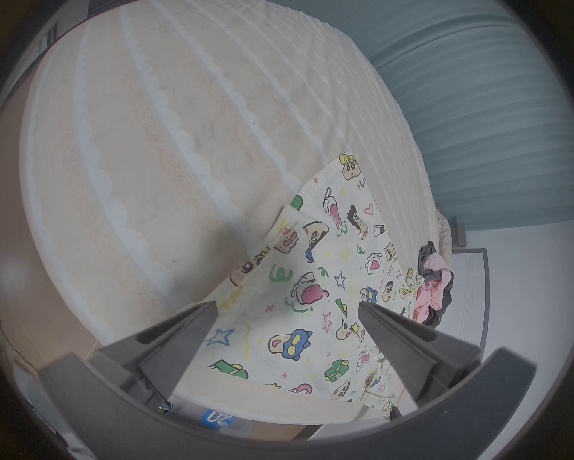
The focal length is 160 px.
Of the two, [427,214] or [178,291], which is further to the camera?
[427,214]

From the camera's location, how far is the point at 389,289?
0.296 m

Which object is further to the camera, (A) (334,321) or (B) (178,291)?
(A) (334,321)

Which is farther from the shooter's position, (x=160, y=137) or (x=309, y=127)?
(x=309, y=127)

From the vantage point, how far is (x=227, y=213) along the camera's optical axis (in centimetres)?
12.7

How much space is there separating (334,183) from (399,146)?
0.506 metres

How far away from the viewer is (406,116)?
0.876 m

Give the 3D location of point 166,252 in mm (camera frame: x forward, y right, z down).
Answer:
(96, -88, 16)

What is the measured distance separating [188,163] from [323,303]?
0.191 meters

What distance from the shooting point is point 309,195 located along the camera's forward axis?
0.584 feet

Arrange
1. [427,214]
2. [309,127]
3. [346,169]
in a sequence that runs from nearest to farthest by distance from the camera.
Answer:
1. [309,127]
2. [346,169]
3. [427,214]

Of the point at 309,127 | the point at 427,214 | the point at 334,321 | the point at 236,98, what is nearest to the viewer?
the point at 236,98

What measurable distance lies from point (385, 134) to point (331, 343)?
55.4 centimetres

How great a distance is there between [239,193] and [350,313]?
0.223m

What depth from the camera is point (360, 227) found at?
0.777 ft

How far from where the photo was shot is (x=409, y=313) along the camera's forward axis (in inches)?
15.49

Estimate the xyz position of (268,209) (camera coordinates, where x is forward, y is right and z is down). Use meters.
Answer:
(0.150, -0.017, -0.020)

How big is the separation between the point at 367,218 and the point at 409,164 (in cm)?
53.1

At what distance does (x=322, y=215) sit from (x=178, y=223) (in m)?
0.152

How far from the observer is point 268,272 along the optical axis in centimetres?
12.3

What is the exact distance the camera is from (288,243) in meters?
0.137

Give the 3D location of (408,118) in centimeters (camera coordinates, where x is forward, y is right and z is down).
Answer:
(86.9, 98.9, -90.0)

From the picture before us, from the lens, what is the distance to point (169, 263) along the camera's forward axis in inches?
3.80
